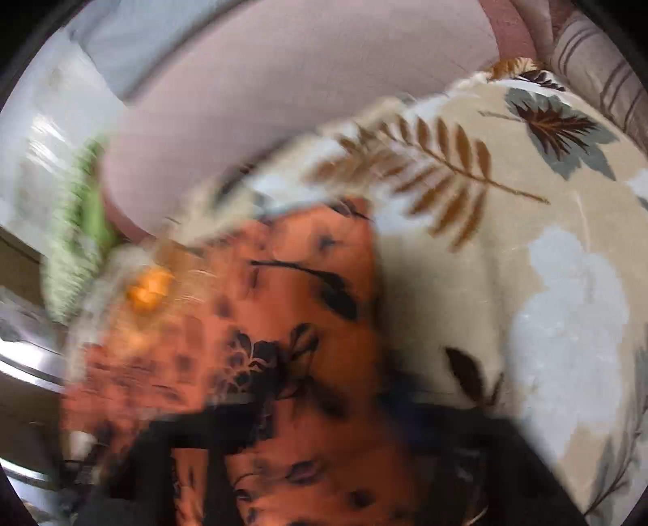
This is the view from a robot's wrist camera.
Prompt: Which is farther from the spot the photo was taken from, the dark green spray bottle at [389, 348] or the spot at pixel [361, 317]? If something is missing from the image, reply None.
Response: None

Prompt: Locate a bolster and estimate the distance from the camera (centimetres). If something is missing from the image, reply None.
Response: [284, 93], 21.3 cm

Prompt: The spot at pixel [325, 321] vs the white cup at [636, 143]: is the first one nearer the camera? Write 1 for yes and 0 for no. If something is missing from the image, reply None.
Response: None

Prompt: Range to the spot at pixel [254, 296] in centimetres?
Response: ~18.3 cm

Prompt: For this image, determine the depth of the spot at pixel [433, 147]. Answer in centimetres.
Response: ~17.3 cm

